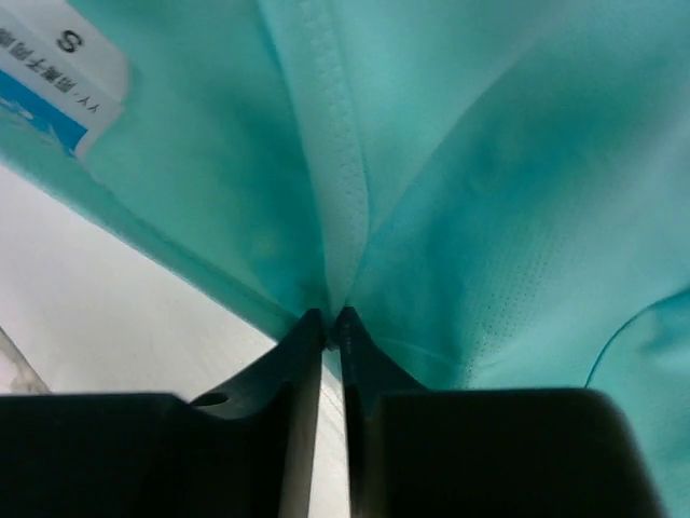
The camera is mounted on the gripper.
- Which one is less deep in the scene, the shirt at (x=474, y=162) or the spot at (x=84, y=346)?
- The shirt at (x=474, y=162).
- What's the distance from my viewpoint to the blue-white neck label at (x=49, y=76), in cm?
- 14.1 cm.
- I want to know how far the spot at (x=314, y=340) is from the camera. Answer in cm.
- 11.7 cm.
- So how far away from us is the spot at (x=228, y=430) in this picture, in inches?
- 1.7 in.
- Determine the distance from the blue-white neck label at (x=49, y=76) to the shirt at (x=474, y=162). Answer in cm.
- 14.3 cm.
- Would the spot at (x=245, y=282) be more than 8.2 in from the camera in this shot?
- No.
